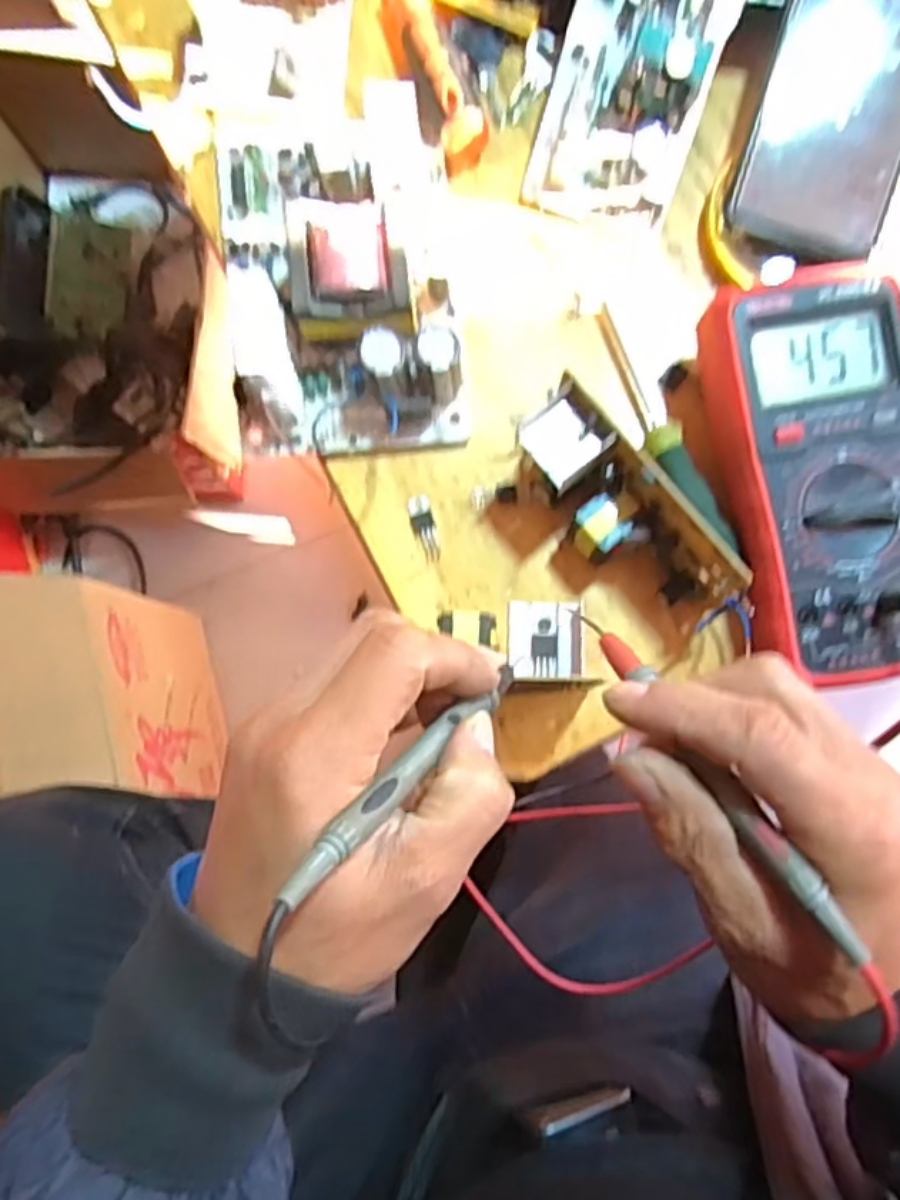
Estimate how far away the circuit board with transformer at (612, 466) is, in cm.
36.6
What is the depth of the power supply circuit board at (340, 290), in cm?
37.5
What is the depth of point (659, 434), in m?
0.38
